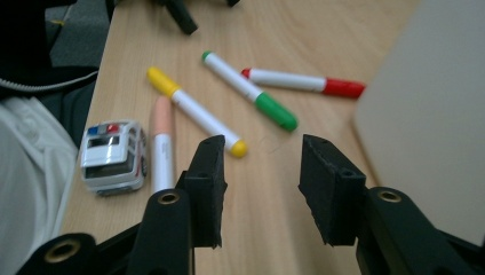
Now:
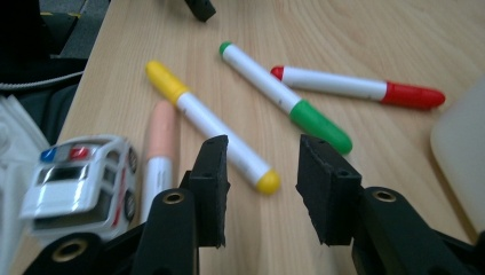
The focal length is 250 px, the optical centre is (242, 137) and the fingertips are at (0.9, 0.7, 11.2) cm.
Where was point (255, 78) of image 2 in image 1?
[229, 78]
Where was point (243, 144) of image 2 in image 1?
[221, 124]
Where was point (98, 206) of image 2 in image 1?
[127, 161]
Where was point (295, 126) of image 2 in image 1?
[259, 112]
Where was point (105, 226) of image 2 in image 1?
[131, 174]
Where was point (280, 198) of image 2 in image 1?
[248, 161]
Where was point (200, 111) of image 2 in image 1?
[190, 103]
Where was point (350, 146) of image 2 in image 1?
[296, 124]
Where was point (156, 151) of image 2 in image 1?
[159, 130]
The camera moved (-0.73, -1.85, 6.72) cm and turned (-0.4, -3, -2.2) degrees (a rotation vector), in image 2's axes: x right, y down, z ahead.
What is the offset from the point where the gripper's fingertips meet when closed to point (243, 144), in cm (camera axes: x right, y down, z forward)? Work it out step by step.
In image 1: (221, 124)
Lens distortion: small
With the camera's turn undone = (221, 124) rotated by (0.4, 3, 2.2) degrees = (235, 122)
Disparity in y = 122 − 144 = -22 px
Pixels from centre = 122 − 137 = -15 px
Depth = (focal length × move down − pixels from centre × move ahead) ÷ disparity = (250 × (-1.85) − (-15) × 6.72) ÷ (-22) = (-462.5 − (-100.8)) ÷ (-22) = -361.7 ÷ (-22) = 16.4 cm
Right of the camera = (x − centre x) × depth ÷ focal length = (243 − 242) × 16.4 ÷ 250 = 0.1 cm
Down from the camera = (y − centre y) × depth ÷ focal length = (144 − 137) × 16.4 ÷ 250 = 0.5 cm
Offset = (right, down, depth) − fingertips = (0.1, 0.5, 16.4) − (0.9, 0.7, 11.2) = (-0.8, -0.2, 5.2) cm
Would the fingertips close on that exact spot? no
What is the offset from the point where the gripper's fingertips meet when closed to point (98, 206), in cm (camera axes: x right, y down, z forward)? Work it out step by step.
In image 1: (127, 161)
Lens distortion: small
With the camera's turn undone = (127, 161) rotated by (0.4, 3, 2.2) degrees = (142, 155)
Disparity in y = 155 − 206 = -51 px
Pixels from centre = 155 − 137 = 18 px
Depth = (focal length × move down − pixels from centre × move ahead) ÷ disparity = (250 × (-1.85) − 18 × 6.72) ÷ (-51) = (-462.5 − 120.96) ÷ (-51) = -583.46 ÷ (-51) = 11.4 cm
Right of the camera = (x − centre x) × depth ÷ focal length = (98 − 242) × 11.4 ÷ 250 = -6.6 cm
Down from the camera = (y − centre y) × depth ÷ focal length = (206 − 137) × 11.4 ÷ 250 = 3.1 cm
Offset = (right, down, depth) − fingertips = (-6.6, 3.1, 11.4) − (0.9, 0.7, 11.2) = (-7.5, 2.4, 0.2) cm
Would the fingertips close on that exact spot? no
